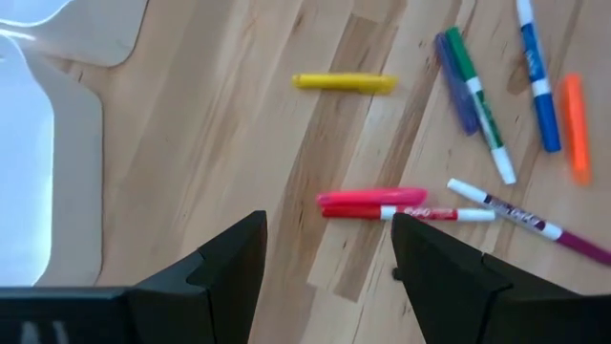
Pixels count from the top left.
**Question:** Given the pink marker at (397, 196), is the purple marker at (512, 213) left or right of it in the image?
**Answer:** right

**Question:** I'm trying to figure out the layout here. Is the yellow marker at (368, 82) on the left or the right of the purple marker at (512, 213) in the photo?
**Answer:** left

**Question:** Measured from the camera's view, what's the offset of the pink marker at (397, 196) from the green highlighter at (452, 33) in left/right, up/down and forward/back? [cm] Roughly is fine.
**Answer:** left 5 / down 13 / back 1

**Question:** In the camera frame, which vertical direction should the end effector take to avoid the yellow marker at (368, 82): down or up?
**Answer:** down

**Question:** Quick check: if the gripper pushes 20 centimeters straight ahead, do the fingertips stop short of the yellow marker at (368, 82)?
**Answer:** nope

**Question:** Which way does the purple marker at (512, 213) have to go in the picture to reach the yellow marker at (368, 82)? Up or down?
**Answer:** up

